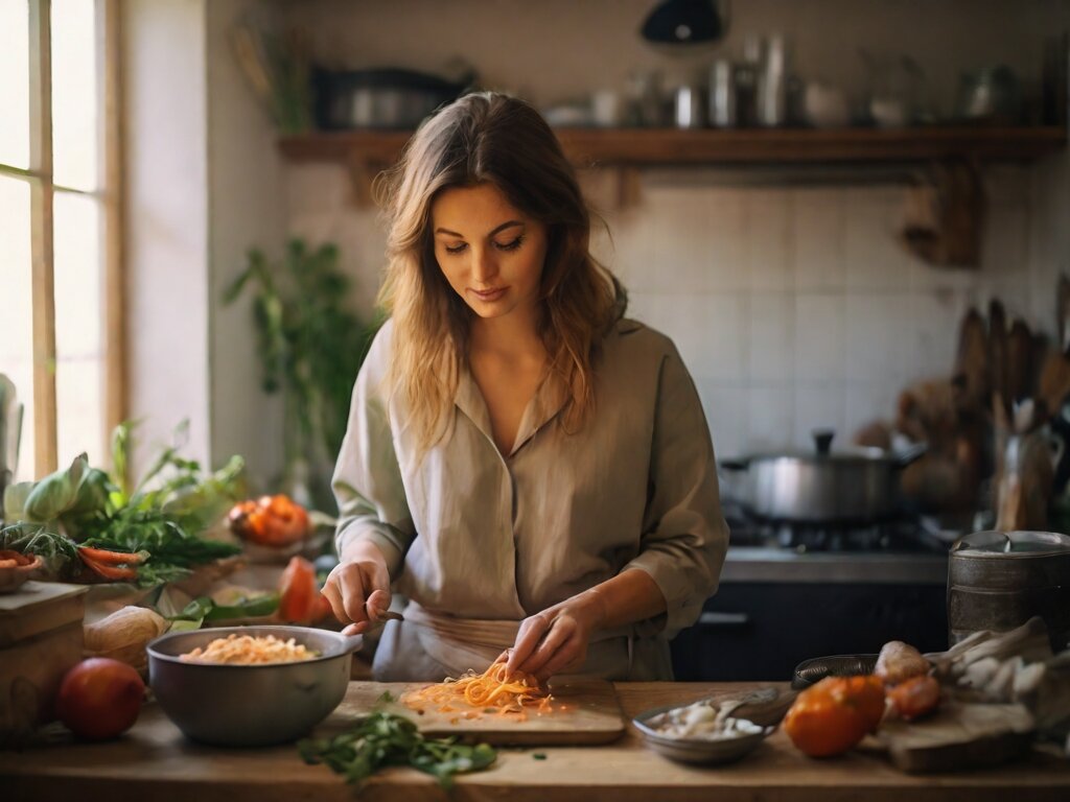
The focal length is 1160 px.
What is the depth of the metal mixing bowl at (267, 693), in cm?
129.7
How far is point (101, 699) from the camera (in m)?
1.352
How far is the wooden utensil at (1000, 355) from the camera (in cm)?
327.1
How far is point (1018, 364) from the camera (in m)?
3.225
